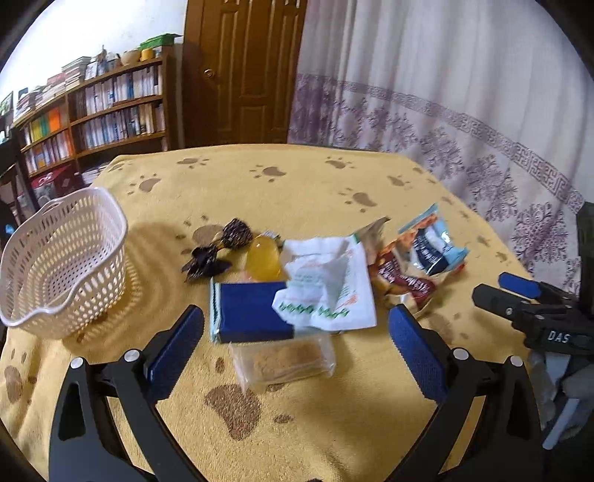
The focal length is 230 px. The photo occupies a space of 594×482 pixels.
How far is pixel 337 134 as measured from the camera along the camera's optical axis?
105.8cm

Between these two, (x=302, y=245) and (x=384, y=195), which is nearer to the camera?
(x=302, y=245)

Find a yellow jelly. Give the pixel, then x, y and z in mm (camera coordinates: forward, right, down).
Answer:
[264, 258], at (206, -28, 14)

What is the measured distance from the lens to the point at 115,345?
0.456 ft

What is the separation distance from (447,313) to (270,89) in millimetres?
1675

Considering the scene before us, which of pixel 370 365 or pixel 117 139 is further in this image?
pixel 117 139

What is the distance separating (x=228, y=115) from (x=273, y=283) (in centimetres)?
160.8

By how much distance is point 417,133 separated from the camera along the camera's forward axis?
601 millimetres

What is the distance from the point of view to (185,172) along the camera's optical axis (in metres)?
0.362

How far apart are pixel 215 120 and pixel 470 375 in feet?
5.793

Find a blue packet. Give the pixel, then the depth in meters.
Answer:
(249, 312), 0.179 meters

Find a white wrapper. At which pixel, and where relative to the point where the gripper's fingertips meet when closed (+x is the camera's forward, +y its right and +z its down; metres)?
(327, 289), offset (0.029, 0.023, -0.002)

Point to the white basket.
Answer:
(63, 263)

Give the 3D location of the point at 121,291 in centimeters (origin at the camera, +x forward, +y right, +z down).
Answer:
(16.9, -16.6, 4.7)

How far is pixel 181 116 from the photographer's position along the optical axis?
1.296 metres

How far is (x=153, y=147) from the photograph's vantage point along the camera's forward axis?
1.305 metres

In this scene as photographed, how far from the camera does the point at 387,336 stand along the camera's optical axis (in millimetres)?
187

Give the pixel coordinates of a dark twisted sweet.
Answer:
(208, 262)

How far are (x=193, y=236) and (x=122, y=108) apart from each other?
5.001ft

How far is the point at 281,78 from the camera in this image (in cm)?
131.2

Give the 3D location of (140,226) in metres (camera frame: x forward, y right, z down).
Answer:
(0.249, -0.202, -0.022)

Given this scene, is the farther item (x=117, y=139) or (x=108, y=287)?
(x=117, y=139)
